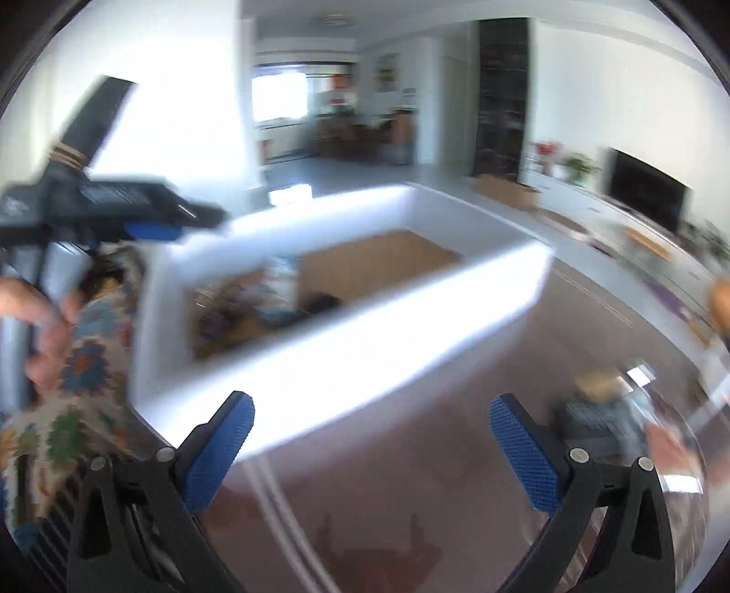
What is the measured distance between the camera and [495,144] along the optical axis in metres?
2.606

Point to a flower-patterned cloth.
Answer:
[82, 374]

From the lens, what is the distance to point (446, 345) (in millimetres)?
291

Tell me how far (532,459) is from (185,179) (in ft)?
6.936

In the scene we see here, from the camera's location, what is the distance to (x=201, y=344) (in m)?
0.301

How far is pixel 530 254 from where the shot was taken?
0.295m

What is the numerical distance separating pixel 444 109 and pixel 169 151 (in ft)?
11.862

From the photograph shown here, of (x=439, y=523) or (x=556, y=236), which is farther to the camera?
(x=556, y=236)

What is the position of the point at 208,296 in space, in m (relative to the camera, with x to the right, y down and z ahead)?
(-0.237, -0.025, 0.366)

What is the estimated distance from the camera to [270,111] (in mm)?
3208

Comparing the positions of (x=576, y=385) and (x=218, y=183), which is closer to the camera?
(x=576, y=385)

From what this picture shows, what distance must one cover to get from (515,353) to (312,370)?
0.239 metres

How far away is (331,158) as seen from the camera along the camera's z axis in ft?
13.221

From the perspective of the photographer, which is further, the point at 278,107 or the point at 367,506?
the point at 278,107

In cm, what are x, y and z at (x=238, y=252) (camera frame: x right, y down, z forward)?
(-21.2, -9.8, 41.3)

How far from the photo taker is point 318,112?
3.631 m

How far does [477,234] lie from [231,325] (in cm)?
37.8

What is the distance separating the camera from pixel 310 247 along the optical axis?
0.480m
